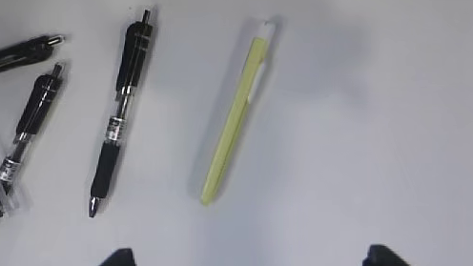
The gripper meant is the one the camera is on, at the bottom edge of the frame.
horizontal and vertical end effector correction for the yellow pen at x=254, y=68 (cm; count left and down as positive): [-0.9, -0.4]
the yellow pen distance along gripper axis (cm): 19.9
